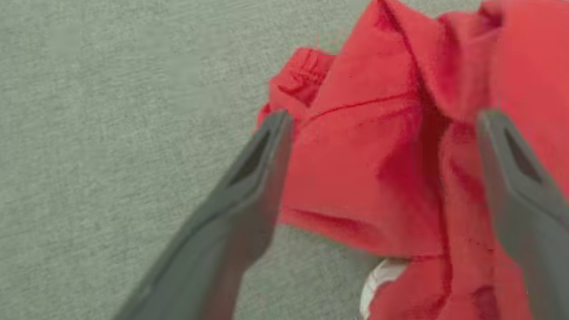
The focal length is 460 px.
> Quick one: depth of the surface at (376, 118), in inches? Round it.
6in
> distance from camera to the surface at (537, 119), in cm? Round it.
11cm
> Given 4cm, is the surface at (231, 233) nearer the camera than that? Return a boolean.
false
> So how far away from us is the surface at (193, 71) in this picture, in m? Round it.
0.24m
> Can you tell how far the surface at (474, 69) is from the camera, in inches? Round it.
5in
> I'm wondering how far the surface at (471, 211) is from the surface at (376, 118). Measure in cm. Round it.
4cm
